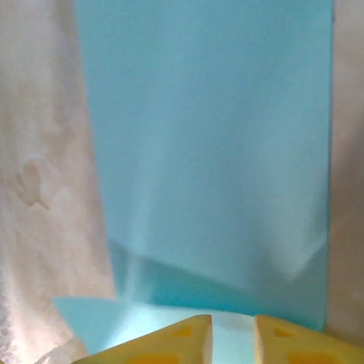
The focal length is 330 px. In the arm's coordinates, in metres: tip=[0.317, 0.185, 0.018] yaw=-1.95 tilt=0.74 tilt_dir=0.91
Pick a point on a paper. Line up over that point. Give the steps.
Paper: at (215, 152)
Going straight down, the gripper lands at: (252, 318)
Error right in the picture ≈ -0.013 m
Error up in the picture ≈ 0.049 m
Picture right, in the arm's axes = (cos(yaw), sin(yaw)) = (cos(-1.95), sin(-1.95)) = (-0.370, -0.929)
Picture up, in the arm's axes = (-sin(yaw), cos(yaw)) = (0.929, -0.370)
Move = error right × picture right + error up × picture up = -0.013 × (-0.370, -0.929) + 0.049 × (0.929, -0.370) = (0.050, -0.006) m
Goal = tip + move = (0.317, 0.185) + (0.050, -0.006) = (0.367, 0.179) m
Length of the move = √(0.050² + (-0.006)²) = 0.050 m
Lined up to begin with (within 0.02 m)? 0.050 ≥ 0.02, so no
